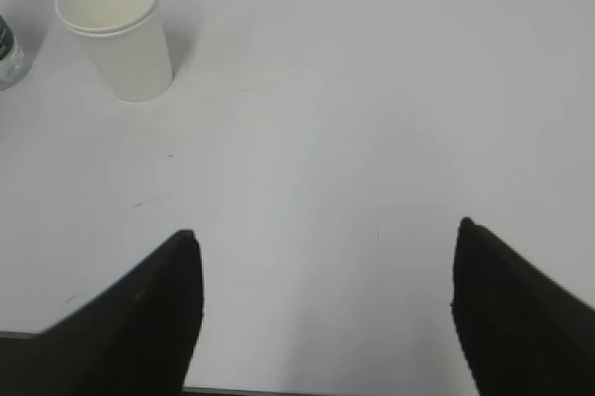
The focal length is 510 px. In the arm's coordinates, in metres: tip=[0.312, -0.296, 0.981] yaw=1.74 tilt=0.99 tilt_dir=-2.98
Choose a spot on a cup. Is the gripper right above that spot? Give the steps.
Cup: at (107, 5)
Spot straight below the gripper: (314, 391)
Error right in the image ≈ -0.161 m
Error up in the image ≈ 0.267 m
Image right, in the arm's axes = (cos(yaw), sin(yaw)) = (cos(1.74), sin(1.74)) = (-0.168, 0.986)
Image up, in the arm's axes = (-sin(yaw), cos(yaw)) = (-0.986, -0.168)
Move = error right * image right + error up * image up = -0.161 * (-0.168, 0.986) + 0.267 * (-0.986, -0.168) = (-0.236, -0.204) m
New position = tip + move = (0.312, -0.296) + (-0.236, -0.204) = (0.076, -0.500) m
Length of the move = sqrt((-0.236)^2 + (-0.204)^2) = 0.312 m
Lined up (within 0.02 m)? 0.312 >= 0.02, so no
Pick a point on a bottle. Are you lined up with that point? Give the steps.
Bottle: at (12, 57)
Spot straight below the gripper: (314, 391)
Error right in the image ≈ -0.251 m
Error up in the image ≈ 0.255 m
Image right, in the arm's axes = (cos(yaw), sin(yaw)) = (cos(1.74), sin(1.74)) = (-0.168, 0.986)
Image up, in the arm's axes = (-sin(yaw), cos(yaw)) = (-0.986, -0.168)
Move = error right * image right + error up * image up = -0.251 * (-0.168, 0.986) + 0.255 * (-0.986, -0.168) = (-0.209, -0.290) m
New position = tip + move = (0.312, -0.296) + (-0.209, -0.290) = (0.103, -0.586) m
Length of the move = sqrt((-0.209)^2 + (-0.290)^2) = 0.357 m
Lined up (within 0.02 m)? 0.357 >= 0.02, so no
